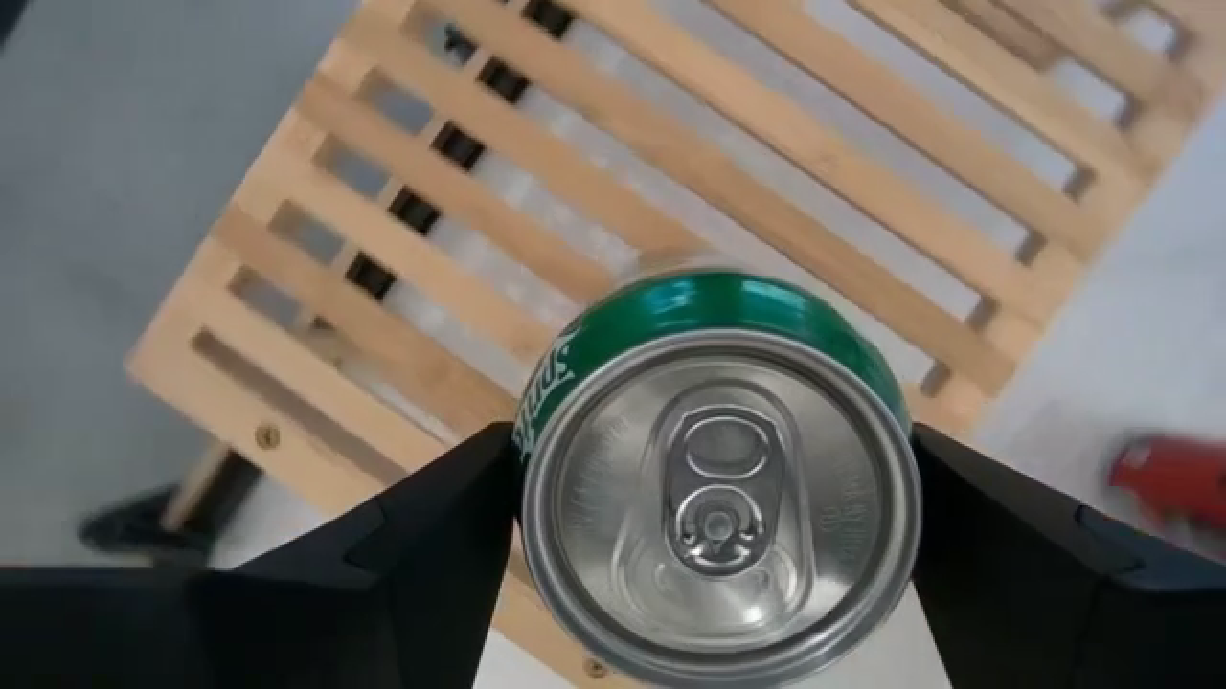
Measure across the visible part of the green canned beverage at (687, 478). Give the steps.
Real size ≈ 5.3 cm
Opposite edges: (526, 493), (912, 458)
Apparent size = √((912 - 526)² + (493 - 458)²) = 388 px
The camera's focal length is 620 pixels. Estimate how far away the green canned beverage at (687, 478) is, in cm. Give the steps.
Depth = focal length × real size / apparent size = 620 × 5.3 / 388 = 8.5 cm
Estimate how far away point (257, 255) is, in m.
0.214
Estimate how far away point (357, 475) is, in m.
0.217
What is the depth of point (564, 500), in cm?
8.9
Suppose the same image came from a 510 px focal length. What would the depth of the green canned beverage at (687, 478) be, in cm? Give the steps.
Depth = focal length × real size / apparent size = 510 × 5.3 / 388 = 7.0 cm
